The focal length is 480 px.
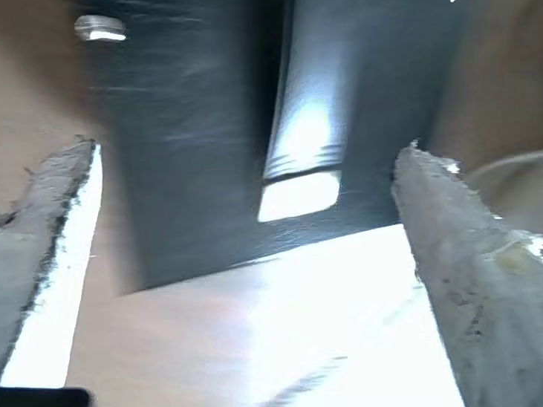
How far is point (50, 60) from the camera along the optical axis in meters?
0.285

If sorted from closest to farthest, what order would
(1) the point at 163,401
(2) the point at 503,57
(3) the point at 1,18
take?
(3) the point at 1,18 < (2) the point at 503,57 < (1) the point at 163,401

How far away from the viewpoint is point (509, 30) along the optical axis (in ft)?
1.431

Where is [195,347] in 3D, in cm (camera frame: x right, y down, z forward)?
(-8.4, 15.7, 51.7)

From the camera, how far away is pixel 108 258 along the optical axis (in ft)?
1.298

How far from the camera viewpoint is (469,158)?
20.11 inches

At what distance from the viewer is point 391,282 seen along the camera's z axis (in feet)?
1.942

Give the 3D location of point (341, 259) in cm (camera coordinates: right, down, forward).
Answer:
(7.2, 6.0, 52.9)

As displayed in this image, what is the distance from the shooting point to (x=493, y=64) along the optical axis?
0.452 meters

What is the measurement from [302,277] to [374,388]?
11.89 inches

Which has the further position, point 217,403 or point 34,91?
point 217,403

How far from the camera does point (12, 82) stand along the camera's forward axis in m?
0.282

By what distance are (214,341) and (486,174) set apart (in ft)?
1.122

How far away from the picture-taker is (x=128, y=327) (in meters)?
0.456

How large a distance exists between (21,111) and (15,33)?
0.170 feet

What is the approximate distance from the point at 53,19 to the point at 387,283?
462 mm

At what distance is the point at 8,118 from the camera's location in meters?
0.293

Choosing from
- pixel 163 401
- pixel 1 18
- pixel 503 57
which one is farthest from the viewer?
pixel 163 401

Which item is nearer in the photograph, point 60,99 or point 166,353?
point 60,99

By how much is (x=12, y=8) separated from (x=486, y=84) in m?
0.400

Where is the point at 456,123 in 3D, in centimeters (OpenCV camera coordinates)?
(17.2, -7.6, 47.5)

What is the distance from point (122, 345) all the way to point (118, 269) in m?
0.107

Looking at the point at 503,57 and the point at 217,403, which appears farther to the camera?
the point at 217,403
